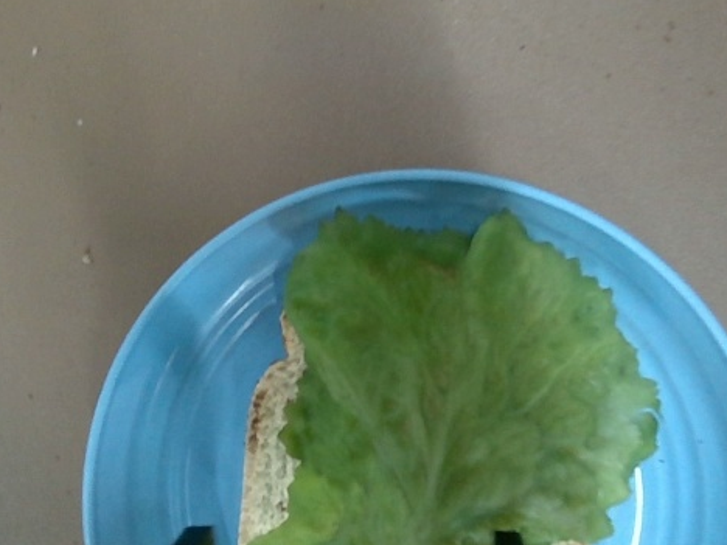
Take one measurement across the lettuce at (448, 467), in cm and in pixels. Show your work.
Physical size ~ 9.0 cm
Edge pixels: (283, 439), (624, 497)
Size in the image = sqrt((624 - 283)**2 + (497 - 439)**2) = 346 px
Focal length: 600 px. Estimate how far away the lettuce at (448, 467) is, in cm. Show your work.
Distance from the camera = focal length * physical size / size in the image = 600 * 9.0 / 346 = 15.6 cm
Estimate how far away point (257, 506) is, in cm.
17.4
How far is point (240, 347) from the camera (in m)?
0.175
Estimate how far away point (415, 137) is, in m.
0.183
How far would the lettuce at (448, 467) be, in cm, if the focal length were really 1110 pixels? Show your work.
Distance from the camera = focal length * physical size / size in the image = 1110 * 9.0 / 346 = 28.9 cm
